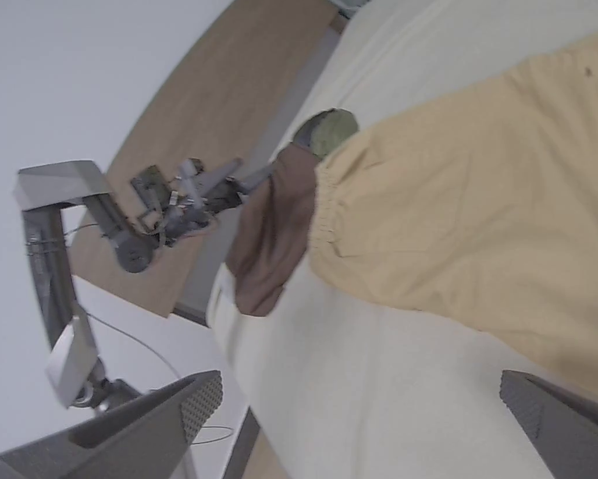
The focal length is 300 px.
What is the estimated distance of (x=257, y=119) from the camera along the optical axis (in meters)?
1.09

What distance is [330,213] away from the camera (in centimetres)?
38.2

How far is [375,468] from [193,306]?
939 millimetres

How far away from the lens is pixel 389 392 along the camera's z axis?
230mm

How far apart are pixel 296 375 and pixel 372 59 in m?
0.69

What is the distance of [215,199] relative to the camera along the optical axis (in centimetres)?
45.4

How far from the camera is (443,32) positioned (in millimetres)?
401

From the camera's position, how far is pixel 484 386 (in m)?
0.16

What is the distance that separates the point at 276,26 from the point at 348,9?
14.63 inches

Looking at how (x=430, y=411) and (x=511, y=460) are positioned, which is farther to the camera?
(x=430, y=411)

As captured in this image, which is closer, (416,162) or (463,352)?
(463,352)

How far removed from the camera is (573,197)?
0.459ft

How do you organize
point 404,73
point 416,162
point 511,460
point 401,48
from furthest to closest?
point 401,48
point 404,73
point 416,162
point 511,460

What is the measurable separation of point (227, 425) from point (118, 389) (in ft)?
2.77

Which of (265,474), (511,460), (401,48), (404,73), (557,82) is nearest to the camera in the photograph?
(511,460)

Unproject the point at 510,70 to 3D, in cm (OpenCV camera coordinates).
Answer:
(18.6, -15.5, 20.5)

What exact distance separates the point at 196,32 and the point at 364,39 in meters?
0.69

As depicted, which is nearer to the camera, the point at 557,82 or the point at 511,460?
the point at 511,460

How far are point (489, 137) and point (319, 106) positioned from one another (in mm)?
702

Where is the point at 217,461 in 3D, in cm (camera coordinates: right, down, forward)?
(-37.7, 92.8, 112.6)

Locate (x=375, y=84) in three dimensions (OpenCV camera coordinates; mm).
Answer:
(148, -319, 560)

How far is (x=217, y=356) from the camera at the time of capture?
107.1 centimetres

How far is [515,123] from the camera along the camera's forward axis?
195 millimetres
